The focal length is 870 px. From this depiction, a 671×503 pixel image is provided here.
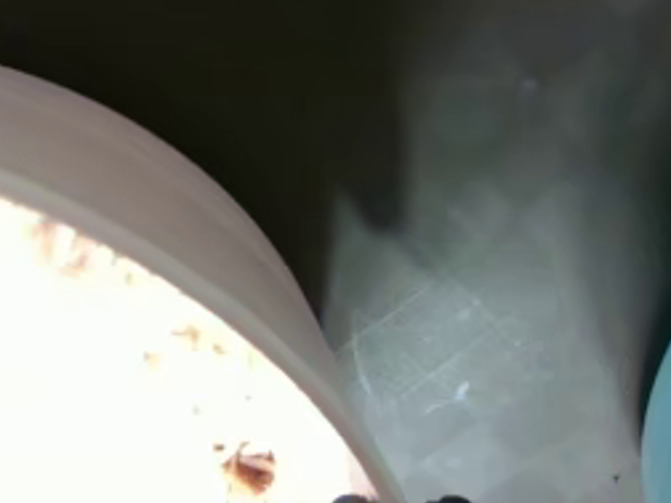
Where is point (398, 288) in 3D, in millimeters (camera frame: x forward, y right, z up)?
(115, 9, -5)

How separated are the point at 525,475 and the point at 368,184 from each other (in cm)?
5.8

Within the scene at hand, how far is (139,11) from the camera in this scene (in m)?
0.094

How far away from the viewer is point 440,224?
11.1 cm

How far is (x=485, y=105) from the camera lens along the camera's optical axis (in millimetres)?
103

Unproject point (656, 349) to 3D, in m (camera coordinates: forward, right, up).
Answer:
(0.125, 0.047, -0.014)

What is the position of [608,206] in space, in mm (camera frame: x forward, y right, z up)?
(111, 36, 6)

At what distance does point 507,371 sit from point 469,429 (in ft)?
0.039

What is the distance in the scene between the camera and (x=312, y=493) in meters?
0.129

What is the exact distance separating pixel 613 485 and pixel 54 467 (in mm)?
87

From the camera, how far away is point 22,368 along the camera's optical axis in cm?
12.1

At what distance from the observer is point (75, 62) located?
0.318 feet

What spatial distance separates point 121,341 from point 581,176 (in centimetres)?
6.5

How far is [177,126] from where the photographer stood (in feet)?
0.333

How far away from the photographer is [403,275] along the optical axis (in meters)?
0.114

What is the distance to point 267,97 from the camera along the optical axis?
0.100 metres

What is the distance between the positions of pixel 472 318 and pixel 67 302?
5.4cm

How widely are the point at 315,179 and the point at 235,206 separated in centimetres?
1.1
